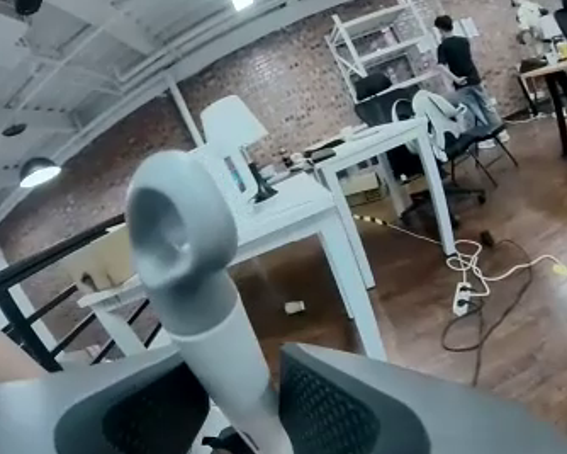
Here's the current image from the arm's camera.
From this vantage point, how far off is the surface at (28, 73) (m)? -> 1.72 metres.
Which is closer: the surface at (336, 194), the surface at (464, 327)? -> The surface at (464, 327).
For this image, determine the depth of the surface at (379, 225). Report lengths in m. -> 2.16 metres.
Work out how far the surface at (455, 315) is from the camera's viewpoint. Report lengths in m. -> 1.01 metres.
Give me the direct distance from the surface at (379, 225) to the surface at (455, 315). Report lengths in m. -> 1.22 metres.
